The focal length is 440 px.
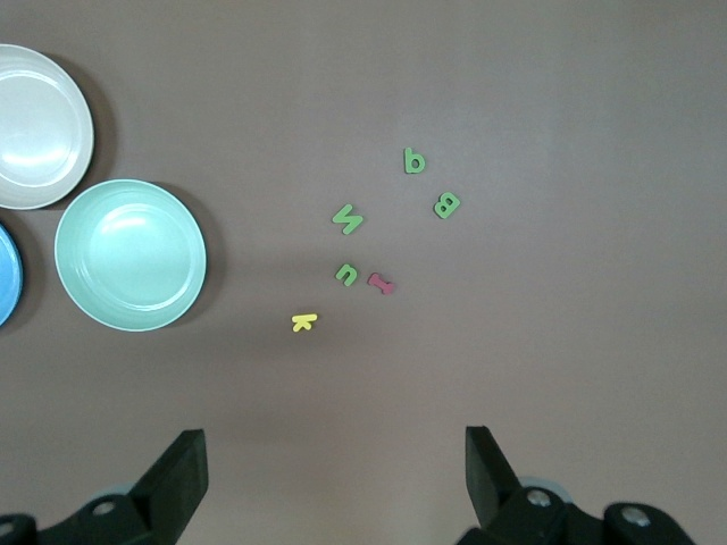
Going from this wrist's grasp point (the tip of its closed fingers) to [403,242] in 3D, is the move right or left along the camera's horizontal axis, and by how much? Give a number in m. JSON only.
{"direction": "right", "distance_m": 0.060}

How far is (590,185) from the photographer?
0.56 meters

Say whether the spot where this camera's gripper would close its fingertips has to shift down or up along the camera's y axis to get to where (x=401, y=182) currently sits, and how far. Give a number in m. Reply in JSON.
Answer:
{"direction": "up", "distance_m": 0.178}

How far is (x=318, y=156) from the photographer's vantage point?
56.3cm

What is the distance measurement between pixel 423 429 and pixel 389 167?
1.199 ft

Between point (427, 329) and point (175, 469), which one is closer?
point (175, 469)

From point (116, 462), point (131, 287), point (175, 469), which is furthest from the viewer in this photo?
point (116, 462)

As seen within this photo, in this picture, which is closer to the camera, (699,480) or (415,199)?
(415,199)

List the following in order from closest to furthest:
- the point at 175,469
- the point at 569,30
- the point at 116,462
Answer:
the point at 175,469, the point at 569,30, the point at 116,462

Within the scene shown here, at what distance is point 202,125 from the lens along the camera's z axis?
22.04 inches

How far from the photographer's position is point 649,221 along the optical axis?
0.57 m

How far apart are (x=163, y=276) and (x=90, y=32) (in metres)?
0.32

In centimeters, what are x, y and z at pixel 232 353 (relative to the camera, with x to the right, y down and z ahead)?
(-18.6, 11.0, 60.9)

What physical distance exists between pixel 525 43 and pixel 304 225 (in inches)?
13.98

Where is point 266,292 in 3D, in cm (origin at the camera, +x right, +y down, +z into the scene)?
(-13.5, 2.4, 59.4)

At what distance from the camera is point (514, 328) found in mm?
595

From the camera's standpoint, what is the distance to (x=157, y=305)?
0.59 m

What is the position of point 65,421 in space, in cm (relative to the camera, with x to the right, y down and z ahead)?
(-43.7, 21.4, 63.1)

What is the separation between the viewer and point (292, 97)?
0.55 m

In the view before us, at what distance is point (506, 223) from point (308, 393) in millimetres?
355

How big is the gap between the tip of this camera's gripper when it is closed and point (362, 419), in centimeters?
48.0

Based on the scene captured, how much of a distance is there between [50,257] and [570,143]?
0.70 meters

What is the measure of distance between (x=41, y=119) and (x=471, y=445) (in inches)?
26.08

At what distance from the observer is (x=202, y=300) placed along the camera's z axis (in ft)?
1.96

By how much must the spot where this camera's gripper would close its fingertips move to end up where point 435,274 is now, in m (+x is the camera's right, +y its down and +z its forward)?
(0.103, -0.060, 0.421)

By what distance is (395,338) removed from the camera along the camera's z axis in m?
0.60

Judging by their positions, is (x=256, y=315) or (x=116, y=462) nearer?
(x=256, y=315)
